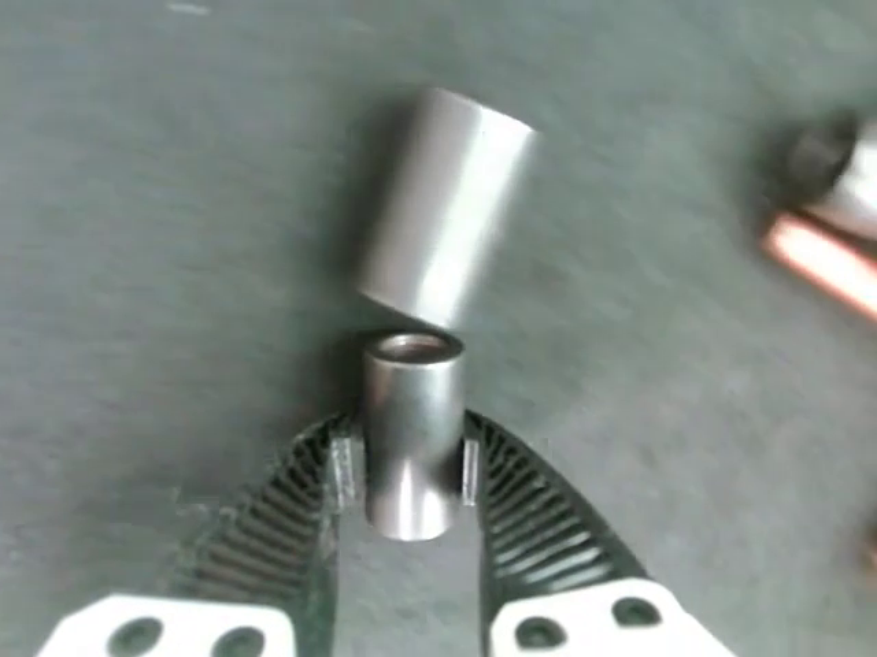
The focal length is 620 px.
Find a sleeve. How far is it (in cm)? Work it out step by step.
Position in the image: (413, 404)
Endpoints: (411, 333), (411, 539)
Size in pixels = 539 - 333 = 206 px
True size ≈ 4.0 cm
Depth = focal length · true size / size in pixels = 620 · 4.0 / 206 = 12.0 cm
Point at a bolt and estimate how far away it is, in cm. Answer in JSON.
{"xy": [824, 260], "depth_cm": 13.1}
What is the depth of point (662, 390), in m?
0.14
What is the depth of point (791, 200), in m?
0.14
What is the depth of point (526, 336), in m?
0.14
